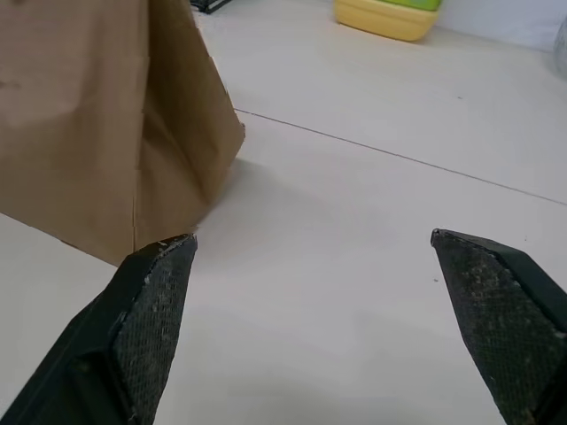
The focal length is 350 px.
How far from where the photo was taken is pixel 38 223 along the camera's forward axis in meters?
0.18

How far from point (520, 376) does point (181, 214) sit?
165 mm

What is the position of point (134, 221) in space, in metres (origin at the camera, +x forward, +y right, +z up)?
(0.162, -0.067, -0.005)

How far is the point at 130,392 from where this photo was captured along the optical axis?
0.06 meters

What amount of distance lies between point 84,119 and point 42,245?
7.5 centimetres

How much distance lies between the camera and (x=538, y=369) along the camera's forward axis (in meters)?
0.06

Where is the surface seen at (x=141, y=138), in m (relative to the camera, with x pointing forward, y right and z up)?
(0.146, -0.058, 0.031)

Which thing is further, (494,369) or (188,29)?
(188,29)

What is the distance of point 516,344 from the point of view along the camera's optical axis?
0.07m

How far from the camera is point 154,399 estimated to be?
0.234ft

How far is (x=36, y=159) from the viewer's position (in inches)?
6.00

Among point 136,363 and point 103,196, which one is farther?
point 103,196

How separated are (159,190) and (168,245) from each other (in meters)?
0.10

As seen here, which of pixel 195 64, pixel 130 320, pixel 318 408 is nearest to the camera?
pixel 130 320

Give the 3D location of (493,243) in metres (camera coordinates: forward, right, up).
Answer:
(0.084, 0.052, -0.008)

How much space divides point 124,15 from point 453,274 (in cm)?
14.2

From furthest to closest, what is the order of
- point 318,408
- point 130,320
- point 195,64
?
1. point 195,64
2. point 318,408
3. point 130,320

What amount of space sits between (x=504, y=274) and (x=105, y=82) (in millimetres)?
149

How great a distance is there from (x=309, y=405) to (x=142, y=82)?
0.14 metres

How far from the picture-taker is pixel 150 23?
0.14 m

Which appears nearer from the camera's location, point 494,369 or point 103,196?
point 494,369

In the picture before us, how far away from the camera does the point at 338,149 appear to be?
278 mm

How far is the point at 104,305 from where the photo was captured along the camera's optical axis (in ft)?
0.21
